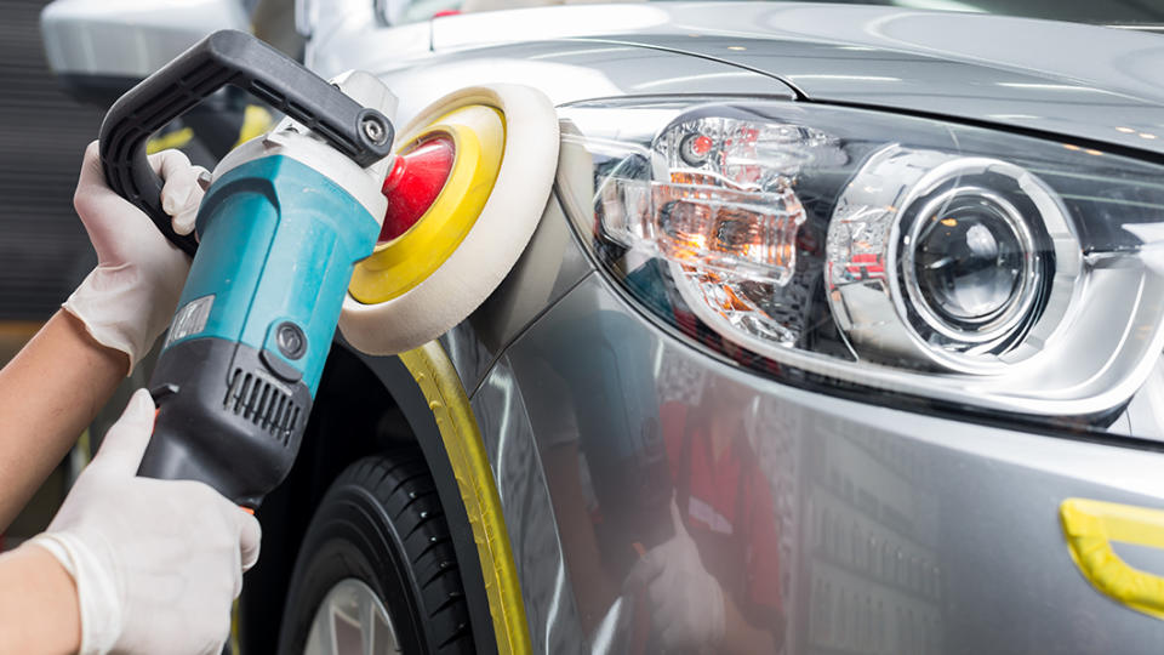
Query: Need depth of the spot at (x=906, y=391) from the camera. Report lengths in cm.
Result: 75.8 centimeters
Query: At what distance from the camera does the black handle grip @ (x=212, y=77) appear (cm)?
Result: 83.5 centimeters
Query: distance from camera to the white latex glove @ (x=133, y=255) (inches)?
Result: 38.1 inches
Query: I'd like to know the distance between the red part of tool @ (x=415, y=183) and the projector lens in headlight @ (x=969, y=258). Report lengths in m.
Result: 0.314 meters
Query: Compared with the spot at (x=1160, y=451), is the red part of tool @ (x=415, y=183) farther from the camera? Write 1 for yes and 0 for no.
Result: 1
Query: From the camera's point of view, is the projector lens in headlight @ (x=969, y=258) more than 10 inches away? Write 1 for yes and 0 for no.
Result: 1
